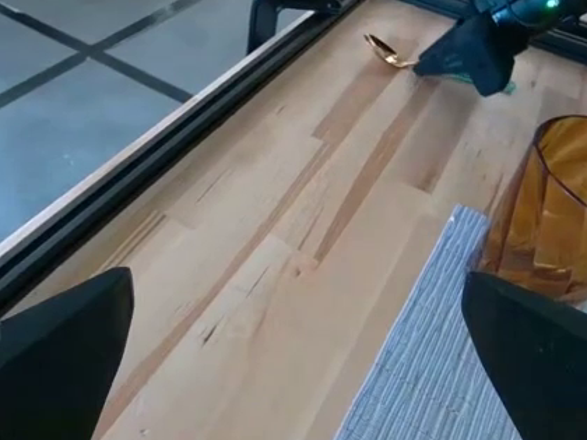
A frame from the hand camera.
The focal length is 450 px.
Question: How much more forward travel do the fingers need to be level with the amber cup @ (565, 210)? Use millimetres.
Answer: 120 mm forward.

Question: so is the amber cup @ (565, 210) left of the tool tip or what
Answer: No

